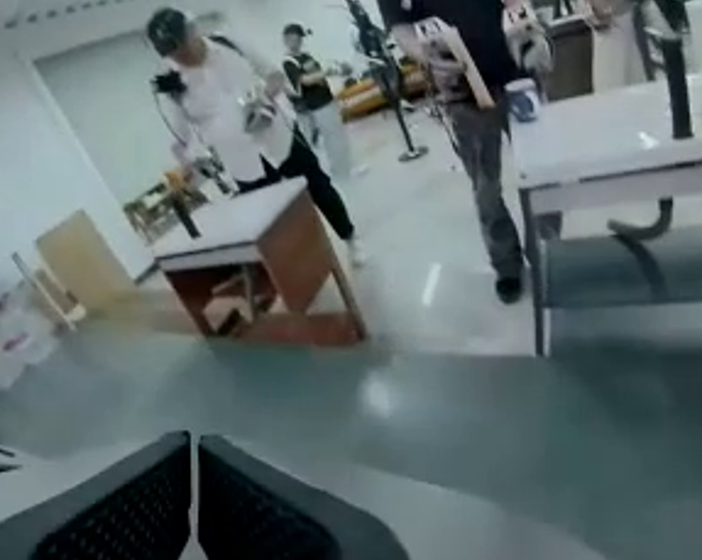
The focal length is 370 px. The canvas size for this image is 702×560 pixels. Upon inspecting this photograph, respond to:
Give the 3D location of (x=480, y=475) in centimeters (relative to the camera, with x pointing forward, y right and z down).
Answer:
(77.5, 29.0, 39.7)

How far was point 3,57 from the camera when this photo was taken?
1970 millimetres

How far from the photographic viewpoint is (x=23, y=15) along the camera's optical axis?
6.333 ft

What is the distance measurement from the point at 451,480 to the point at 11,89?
3974 millimetres

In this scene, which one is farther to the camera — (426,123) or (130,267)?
(426,123)

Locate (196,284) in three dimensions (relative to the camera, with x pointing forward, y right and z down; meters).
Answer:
(1.505, -0.651, 0.027)

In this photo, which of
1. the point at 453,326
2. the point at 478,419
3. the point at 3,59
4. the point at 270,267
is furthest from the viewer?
the point at 3,59

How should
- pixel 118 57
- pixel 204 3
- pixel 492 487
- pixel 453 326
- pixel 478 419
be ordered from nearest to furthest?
pixel 492 487, pixel 478 419, pixel 453 326, pixel 118 57, pixel 204 3

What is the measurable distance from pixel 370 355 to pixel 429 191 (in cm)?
188.5

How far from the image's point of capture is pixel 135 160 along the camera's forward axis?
339.2cm

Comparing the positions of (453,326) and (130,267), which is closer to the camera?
(453,326)

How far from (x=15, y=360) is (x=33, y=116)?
2.276 meters

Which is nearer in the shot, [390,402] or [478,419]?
[478,419]

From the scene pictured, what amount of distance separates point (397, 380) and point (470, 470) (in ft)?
1.076

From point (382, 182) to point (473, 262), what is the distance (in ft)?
5.087

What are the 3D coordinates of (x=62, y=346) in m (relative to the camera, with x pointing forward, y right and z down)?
(2.004, -1.927, 0.508)

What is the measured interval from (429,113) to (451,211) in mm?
2668

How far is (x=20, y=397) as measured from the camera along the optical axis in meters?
1.567

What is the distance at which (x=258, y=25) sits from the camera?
517.8 cm

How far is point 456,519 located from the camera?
711 mm

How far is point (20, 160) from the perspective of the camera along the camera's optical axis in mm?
2200

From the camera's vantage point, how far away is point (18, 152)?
217.2 centimetres

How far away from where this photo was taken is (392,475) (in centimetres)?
83.2
